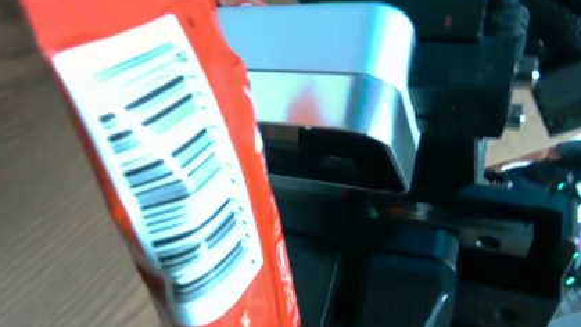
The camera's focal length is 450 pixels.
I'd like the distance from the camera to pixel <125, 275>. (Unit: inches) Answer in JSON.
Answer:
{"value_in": 12.5}
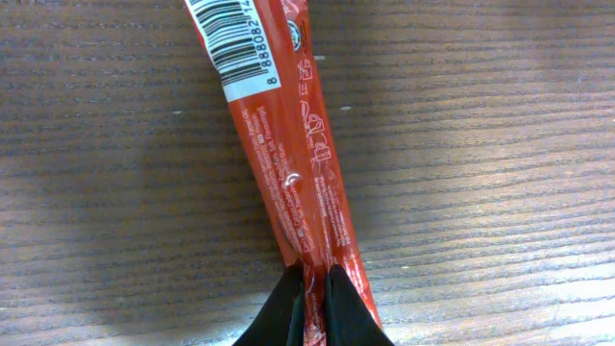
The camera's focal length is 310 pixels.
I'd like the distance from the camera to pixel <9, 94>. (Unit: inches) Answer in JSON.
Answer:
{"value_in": 3.2}
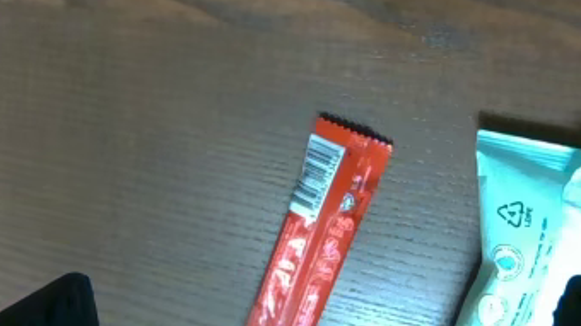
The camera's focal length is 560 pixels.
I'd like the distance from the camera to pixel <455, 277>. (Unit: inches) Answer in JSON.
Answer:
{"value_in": 9.1}
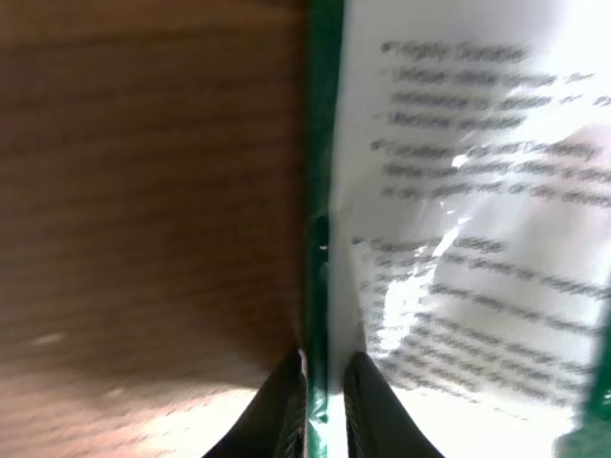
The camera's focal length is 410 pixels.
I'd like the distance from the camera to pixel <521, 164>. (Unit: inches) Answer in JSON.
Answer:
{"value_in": 3.0}
